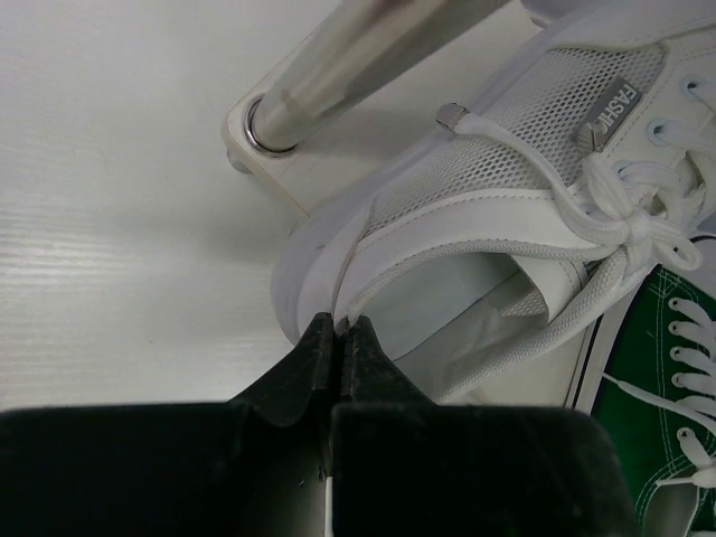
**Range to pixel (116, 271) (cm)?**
approx. 23.6 cm

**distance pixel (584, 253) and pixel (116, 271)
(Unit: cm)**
approx. 22.6 cm

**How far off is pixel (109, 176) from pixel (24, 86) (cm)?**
approx. 5.4 cm

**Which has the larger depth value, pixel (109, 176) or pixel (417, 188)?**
pixel (109, 176)

